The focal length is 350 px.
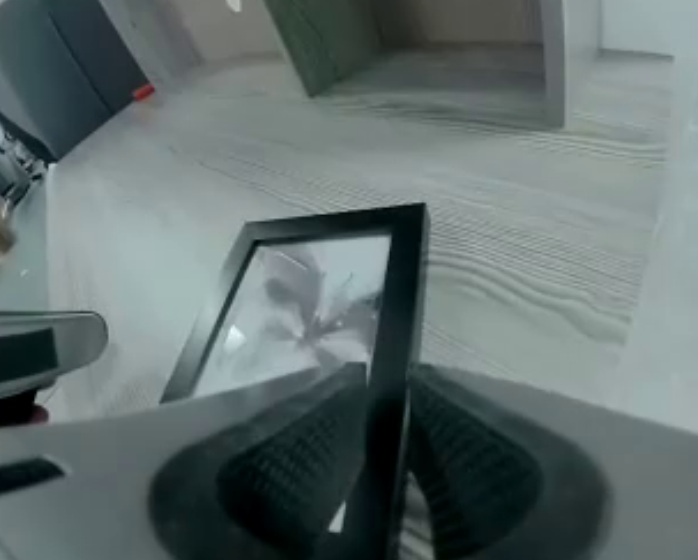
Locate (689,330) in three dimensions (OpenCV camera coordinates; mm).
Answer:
(122, 26, 96)

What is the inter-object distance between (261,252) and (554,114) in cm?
19.1

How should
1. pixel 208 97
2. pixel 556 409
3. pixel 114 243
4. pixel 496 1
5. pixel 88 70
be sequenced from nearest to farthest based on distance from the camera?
pixel 556 409
pixel 496 1
pixel 114 243
pixel 208 97
pixel 88 70

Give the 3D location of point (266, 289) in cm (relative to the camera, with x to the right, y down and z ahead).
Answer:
(-4.1, 0.5, 17.4)

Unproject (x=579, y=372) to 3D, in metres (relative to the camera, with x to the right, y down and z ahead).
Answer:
(0.079, 0.036, 0.109)

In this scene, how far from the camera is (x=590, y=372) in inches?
4.23

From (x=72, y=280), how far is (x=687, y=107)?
50.2 centimetres

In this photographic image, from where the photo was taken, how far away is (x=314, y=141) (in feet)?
0.869

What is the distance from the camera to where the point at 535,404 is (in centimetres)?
8.1

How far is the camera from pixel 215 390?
154 mm

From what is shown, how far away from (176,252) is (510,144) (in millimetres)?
238

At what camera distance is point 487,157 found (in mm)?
183

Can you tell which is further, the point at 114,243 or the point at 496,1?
the point at 114,243

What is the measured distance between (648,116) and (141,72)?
1036 millimetres

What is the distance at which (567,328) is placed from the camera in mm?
119

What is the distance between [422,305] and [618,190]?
0.113 m

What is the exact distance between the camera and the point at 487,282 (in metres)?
0.143

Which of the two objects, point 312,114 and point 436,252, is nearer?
point 436,252

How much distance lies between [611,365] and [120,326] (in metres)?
0.267

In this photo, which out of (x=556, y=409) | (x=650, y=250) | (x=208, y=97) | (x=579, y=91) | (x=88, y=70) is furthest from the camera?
(x=88, y=70)

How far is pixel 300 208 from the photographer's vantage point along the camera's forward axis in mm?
219

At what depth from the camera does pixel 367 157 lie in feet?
0.737

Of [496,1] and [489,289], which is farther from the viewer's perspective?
[496,1]
